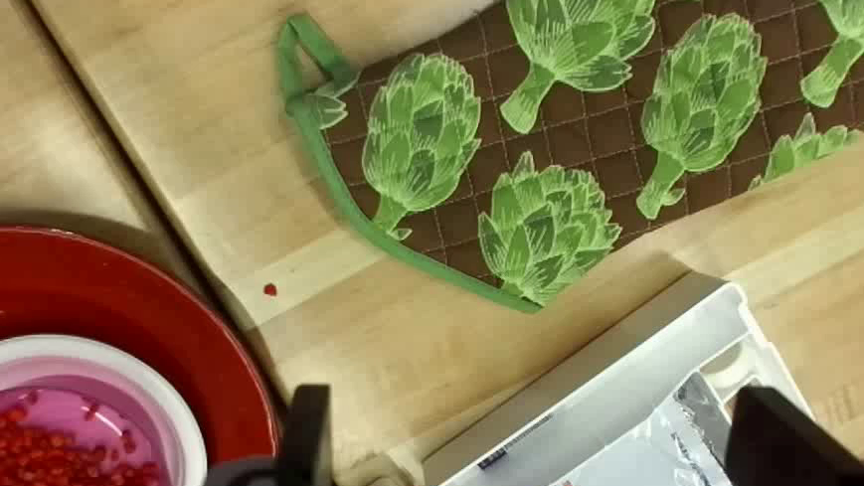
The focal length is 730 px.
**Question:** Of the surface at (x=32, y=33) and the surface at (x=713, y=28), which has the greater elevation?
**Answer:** the surface at (x=713, y=28)

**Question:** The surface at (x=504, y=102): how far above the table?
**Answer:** 17 millimeters

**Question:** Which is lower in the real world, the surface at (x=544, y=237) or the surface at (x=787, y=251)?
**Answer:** the surface at (x=787, y=251)

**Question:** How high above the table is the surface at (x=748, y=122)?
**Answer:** 28 millimeters

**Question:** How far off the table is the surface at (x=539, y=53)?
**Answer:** 18 millimeters

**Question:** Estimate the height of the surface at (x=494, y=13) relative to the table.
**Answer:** 16 millimeters

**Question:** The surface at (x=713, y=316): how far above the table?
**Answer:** 32 millimeters

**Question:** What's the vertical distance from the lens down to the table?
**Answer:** 391 millimeters

